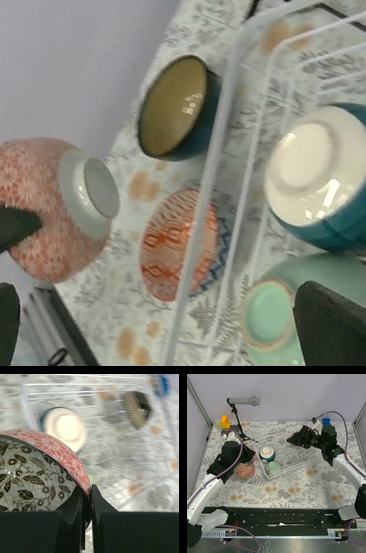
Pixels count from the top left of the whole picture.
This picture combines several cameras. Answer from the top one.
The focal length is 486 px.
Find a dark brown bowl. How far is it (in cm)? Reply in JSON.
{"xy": [178, 104], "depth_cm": 57.3}
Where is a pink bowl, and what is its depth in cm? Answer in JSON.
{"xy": [55, 205], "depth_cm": 32.5}
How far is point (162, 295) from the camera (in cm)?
50.7
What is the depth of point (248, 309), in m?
0.360
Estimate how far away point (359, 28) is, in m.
0.446
